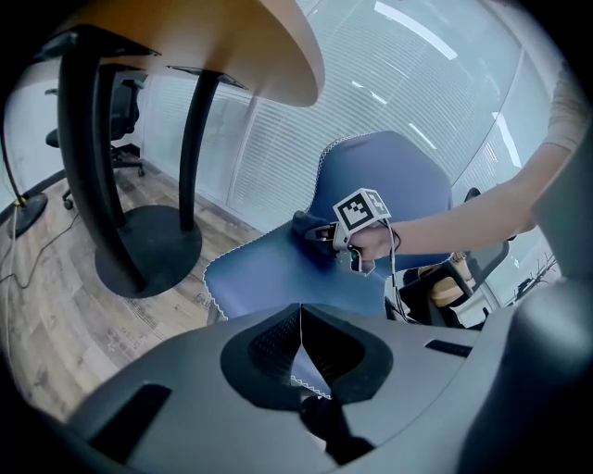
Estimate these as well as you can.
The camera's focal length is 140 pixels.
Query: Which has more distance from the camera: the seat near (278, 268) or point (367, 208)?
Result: seat near (278, 268)
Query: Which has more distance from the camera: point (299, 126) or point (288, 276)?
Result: point (299, 126)
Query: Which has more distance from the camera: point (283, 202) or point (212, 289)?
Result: point (283, 202)
